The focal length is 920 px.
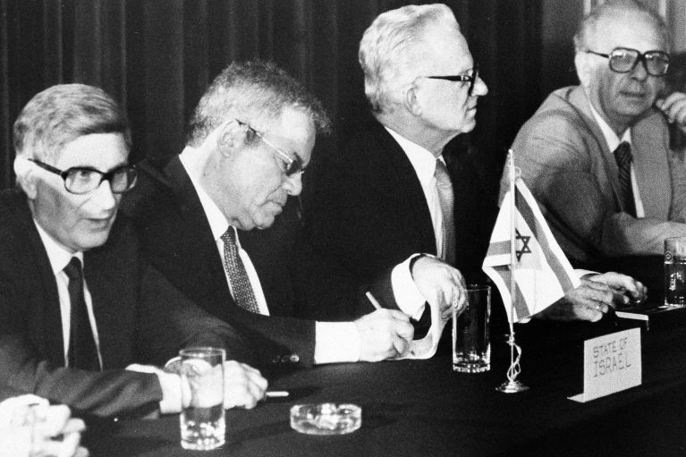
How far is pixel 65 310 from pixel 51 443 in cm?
50

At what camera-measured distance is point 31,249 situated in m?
1.99

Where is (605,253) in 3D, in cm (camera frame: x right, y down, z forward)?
(114, 11, 398)

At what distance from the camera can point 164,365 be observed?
232cm

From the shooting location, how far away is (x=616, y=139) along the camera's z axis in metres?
4.10

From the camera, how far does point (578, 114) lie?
4023 mm

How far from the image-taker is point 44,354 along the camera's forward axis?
2037 millimetres

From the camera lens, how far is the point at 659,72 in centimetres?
412

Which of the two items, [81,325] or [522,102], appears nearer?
[81,325]

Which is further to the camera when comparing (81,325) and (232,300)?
(232,300)

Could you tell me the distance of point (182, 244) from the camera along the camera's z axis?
8.20 feet

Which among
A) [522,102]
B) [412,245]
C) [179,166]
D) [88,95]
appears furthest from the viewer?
[522,102]

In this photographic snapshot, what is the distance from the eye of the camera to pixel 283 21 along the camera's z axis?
2.79 meters

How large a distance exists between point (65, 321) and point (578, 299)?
1.85m

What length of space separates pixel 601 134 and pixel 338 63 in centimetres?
158

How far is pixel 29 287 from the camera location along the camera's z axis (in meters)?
1.99

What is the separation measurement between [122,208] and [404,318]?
87 centimetres

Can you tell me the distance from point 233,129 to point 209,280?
1.45 ft

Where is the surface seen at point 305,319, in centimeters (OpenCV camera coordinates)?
(-11, 27, 274)

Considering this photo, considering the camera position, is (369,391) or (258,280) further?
(258,280)

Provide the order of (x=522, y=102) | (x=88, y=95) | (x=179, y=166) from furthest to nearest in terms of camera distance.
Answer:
(x=522, y=102), (x=179, y=166), (x=88, y=95)

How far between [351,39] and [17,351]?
1.57m

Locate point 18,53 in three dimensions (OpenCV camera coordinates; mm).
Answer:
(-738, -399, 2090)
